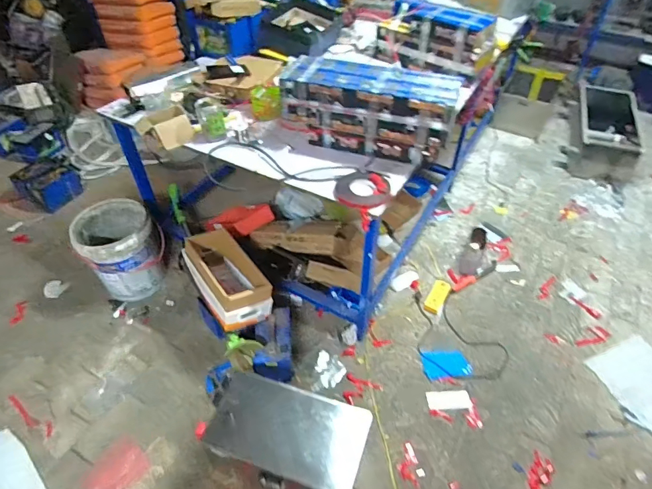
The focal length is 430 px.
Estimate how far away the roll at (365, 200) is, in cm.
125.8
